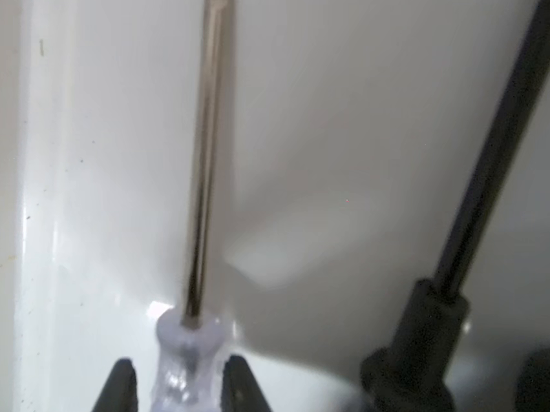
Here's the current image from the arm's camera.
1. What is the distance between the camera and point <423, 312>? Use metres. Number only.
0.088
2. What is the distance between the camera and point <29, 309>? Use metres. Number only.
0.124
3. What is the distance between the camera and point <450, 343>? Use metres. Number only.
0.088
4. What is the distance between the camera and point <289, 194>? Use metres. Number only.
0.094
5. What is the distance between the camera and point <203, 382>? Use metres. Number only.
0.106
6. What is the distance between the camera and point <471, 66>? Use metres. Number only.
0.079
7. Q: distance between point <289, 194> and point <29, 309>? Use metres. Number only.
0.088
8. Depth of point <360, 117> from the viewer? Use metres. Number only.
0.085
